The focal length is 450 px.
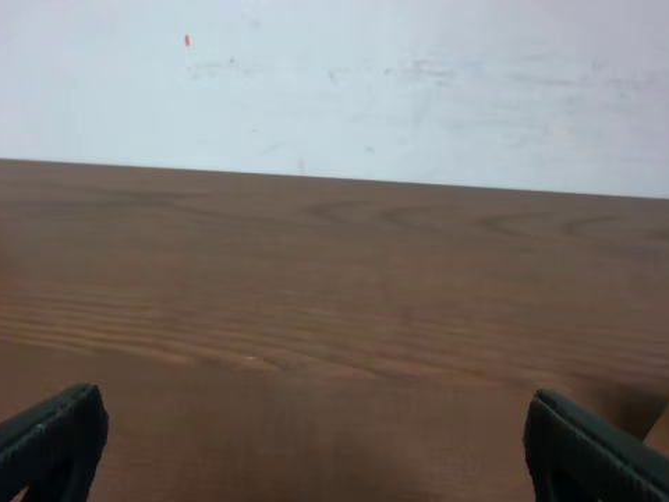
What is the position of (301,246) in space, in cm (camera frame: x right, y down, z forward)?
(-3.5, -0.5, 47.0)

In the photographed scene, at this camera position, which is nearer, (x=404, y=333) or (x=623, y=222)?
(x=404, y=333)

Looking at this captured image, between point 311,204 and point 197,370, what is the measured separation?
0.917 ft

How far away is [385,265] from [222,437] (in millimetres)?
231

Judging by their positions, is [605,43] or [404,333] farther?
[605,43]

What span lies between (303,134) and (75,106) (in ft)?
1.01

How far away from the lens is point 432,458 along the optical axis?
0.28 metres

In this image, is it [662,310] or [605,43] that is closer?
[662,310]

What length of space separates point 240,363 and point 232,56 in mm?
387

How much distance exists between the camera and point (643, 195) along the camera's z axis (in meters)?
0.60

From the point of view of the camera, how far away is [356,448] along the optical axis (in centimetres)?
27.7

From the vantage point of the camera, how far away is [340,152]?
1.959ft

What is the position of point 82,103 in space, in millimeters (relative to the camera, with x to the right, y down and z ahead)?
(-335, -196, 582)

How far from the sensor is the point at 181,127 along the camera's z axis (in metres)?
0.59

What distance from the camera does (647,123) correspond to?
0.56m

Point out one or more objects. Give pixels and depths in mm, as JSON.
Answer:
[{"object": "white wall", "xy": [336, 84], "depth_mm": 552}]

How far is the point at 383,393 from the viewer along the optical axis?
31.4cm

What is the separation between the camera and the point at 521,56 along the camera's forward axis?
0.53 m
